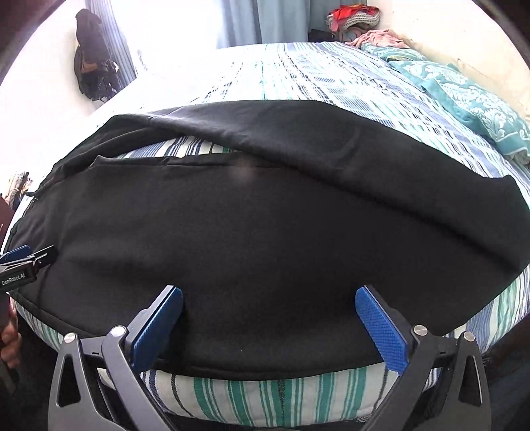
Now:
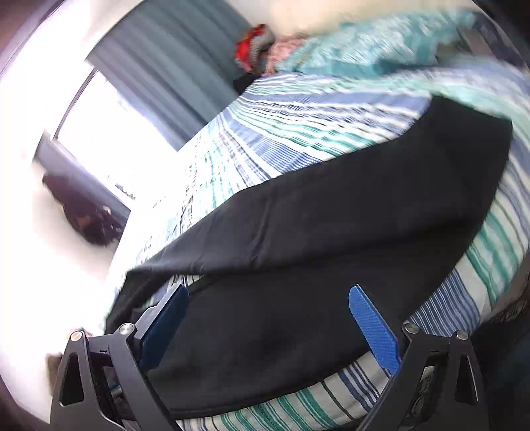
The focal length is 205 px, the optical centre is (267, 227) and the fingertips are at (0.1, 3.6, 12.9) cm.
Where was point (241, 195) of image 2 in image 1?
[318, 104]
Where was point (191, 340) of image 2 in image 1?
[180, 231]
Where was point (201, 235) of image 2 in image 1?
[248, 112]
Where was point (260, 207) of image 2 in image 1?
[345, 127]
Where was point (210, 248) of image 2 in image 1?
[261, 128]
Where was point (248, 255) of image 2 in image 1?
[331, 162]
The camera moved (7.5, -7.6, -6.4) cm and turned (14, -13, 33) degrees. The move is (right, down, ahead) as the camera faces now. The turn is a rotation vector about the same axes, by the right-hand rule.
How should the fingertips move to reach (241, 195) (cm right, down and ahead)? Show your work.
Same point in image 1: (318, 104)
Lens distortion: large, but it mostly cancels out here
With the camera's turn undone = (318, 104) rotated by (-14, 13, -33) degrees = (300, 140)
Parallax in x = 300 - 241 = 59 px
Pixels from centre = 300 - 267 = 33 px
Depth = (focal length · move right - pixels from centre · move ahead) / parallax = (205 · 7.5 - 33 · (-6.4)) / 59 = (1537.5 - (-211.2)) / 59 = 1748.7 / 59 = 29.6 cm
Right of the camera = (x - centre x) · depth / focal length = (241 - 267) · 29.6 / 205 = -3.8 cm
Down from the camera = (y - centre y) · depth / focal length = (195 - 227) · 29.6 / 205 = -4.6 cm
From the fingertips = (right, down, depth) - fingertips = (-3.8, -4.6, 29.6) - (0.1, 3.6, 12.9) = (-3.9, -8.2, 16.7) cm
Between the fingers? no
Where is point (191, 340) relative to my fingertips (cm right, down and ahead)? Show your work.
Same point in image 1: (180, 231)
Lens distortion: too large to triangulate
Depth ≈ 19.7 cm
Right of the camera ≈ -8.7 cm
Down from the camera ≈ 12.9 cm
From the fingertips = (right, down, depth) - fingertips = (-8.7, 12.9, 19.7) - (0.1, 3.6, 12.9) = (-8.8, 9.3, 6.8) cm
Between the fingers? no
